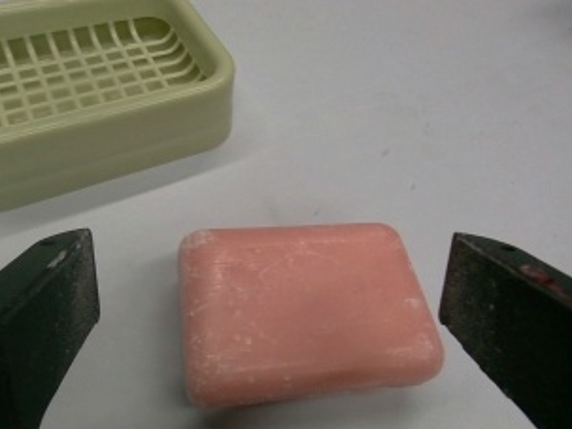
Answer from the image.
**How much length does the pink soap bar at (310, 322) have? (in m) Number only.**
0.073

